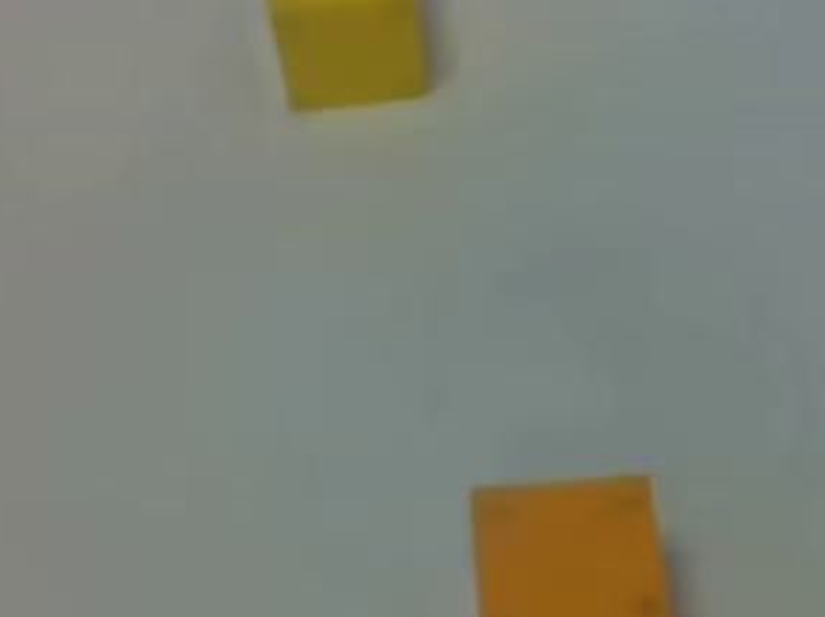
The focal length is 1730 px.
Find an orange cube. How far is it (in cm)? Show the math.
Position in the image: (572, 598)
Edge pixels: (477, 609), (671, 593)
Apparent size = sqrt((671 - 477)**2 + (609 - 593)**2) = 195 px
Actual size ~ 4.0 cm
Depth = focal length * actual size / apparent size = 1730 * 4.0 / 195 = 35.5 cm
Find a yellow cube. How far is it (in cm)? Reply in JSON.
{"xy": [343, 1], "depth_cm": 46.8}
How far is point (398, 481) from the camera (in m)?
0.419
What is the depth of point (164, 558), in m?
0.405
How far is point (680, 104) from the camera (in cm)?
50.2
